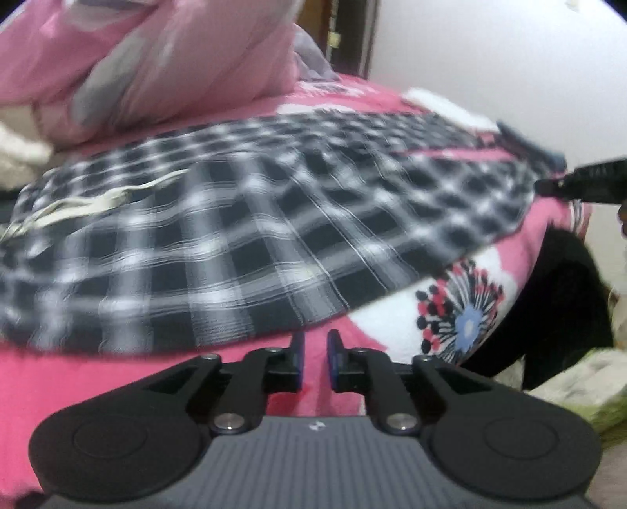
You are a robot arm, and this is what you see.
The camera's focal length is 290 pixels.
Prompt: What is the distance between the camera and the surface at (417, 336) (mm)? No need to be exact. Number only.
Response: 203

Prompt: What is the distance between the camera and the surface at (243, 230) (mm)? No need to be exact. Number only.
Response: 240

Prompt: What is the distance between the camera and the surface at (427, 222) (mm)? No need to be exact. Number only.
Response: 282

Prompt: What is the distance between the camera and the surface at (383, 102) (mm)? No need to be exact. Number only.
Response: 756

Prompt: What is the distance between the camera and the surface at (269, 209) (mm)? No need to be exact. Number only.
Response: 258

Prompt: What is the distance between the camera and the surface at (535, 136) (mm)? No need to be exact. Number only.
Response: 1137

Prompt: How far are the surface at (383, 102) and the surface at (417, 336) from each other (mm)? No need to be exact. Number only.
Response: 784

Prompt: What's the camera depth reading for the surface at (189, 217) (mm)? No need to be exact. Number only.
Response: 244

